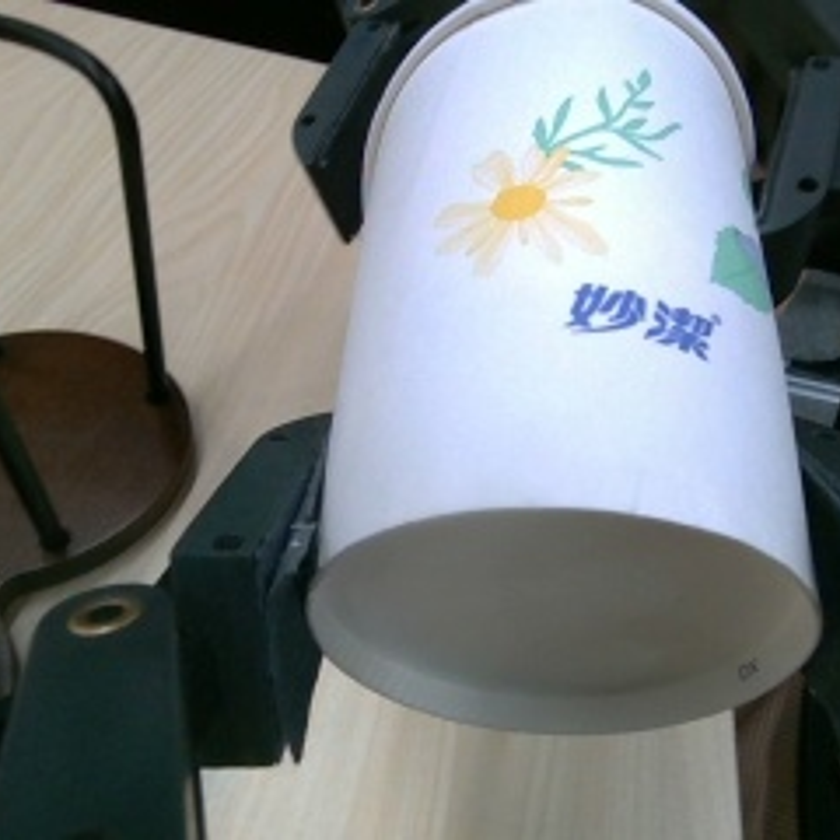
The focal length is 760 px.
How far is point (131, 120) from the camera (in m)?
0.201
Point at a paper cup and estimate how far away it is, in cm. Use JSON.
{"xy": [561, 586], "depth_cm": 7.0}
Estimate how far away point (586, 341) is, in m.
0.066
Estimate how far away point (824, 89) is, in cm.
12.3
